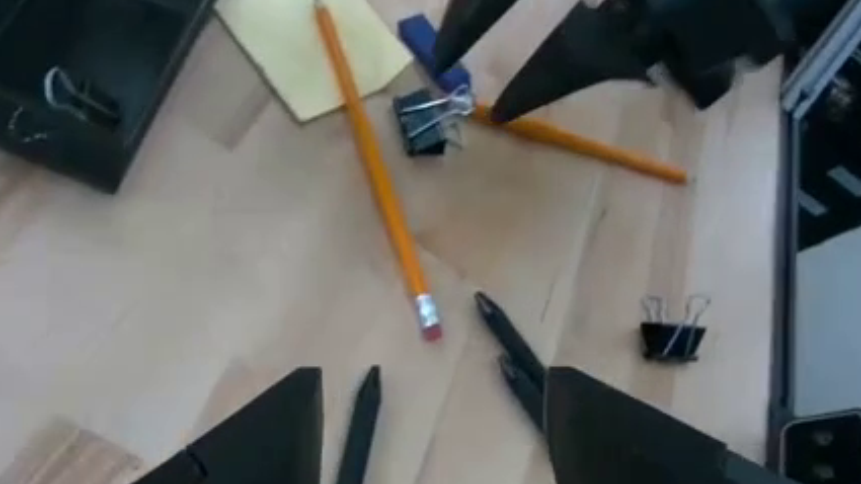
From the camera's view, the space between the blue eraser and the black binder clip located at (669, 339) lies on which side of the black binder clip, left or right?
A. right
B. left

B.

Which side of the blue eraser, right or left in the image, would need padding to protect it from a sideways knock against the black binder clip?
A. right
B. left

A.

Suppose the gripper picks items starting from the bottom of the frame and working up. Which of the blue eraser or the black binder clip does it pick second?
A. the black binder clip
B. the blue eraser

B.

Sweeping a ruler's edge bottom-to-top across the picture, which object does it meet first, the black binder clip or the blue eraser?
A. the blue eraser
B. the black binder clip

B.

